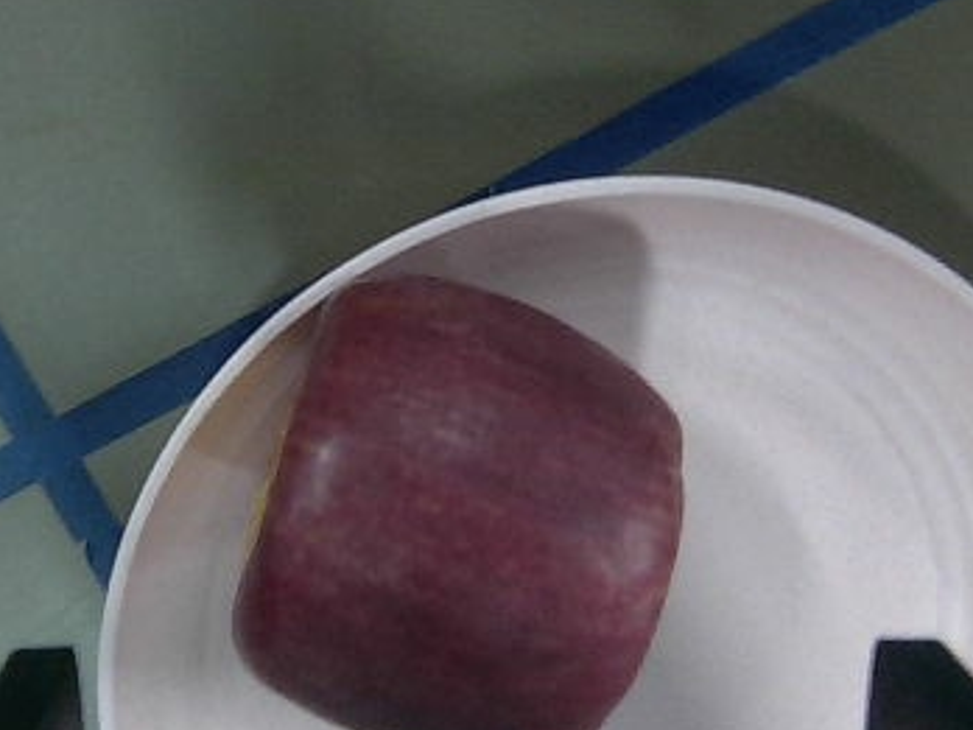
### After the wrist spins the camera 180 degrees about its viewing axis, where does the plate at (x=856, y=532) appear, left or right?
left

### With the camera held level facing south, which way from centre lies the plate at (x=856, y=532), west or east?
west

